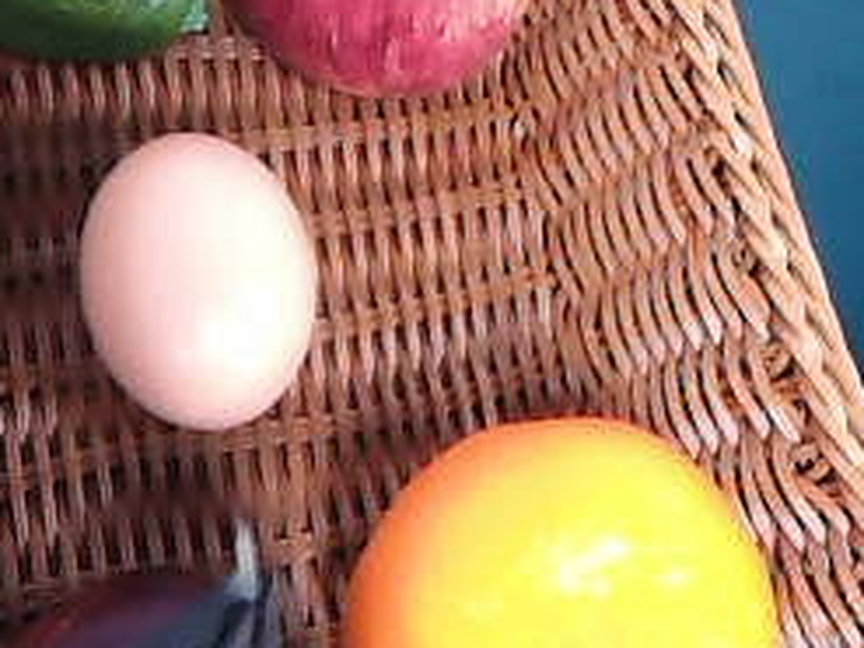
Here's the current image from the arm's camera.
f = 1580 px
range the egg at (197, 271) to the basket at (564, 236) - 9.2 centimetres
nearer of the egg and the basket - the egg
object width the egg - 4.3 centimetres
